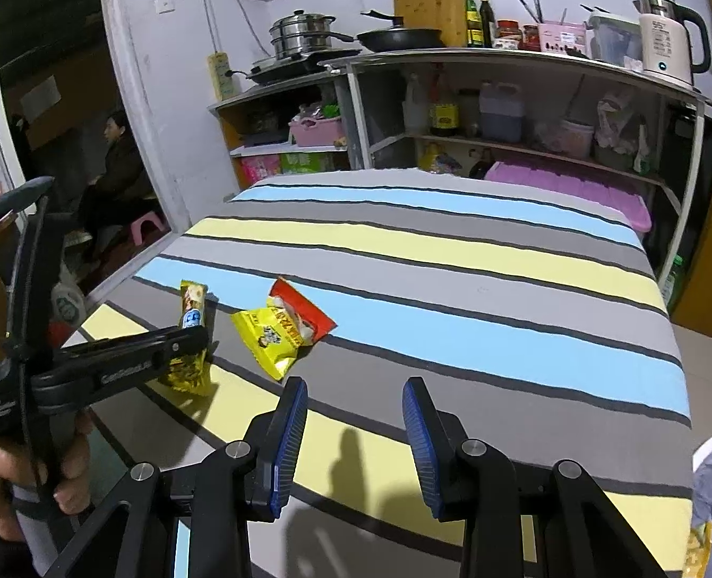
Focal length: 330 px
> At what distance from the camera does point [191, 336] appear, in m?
0.20 meters
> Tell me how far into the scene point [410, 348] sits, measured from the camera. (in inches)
8 inches
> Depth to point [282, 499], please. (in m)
0.07 meters
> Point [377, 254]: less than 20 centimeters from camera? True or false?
false
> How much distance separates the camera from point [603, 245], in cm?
26 centimeters
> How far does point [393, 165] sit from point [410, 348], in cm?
111 centimeters
